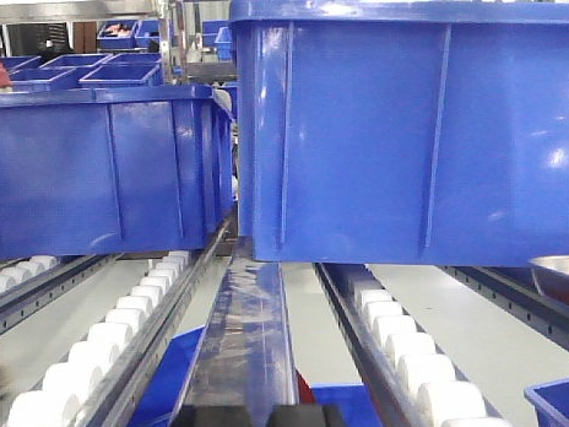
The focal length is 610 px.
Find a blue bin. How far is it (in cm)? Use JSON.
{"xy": [70, 172], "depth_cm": 64.8}
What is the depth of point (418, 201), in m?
0.44
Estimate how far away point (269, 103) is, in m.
0.42
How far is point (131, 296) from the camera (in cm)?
45.6
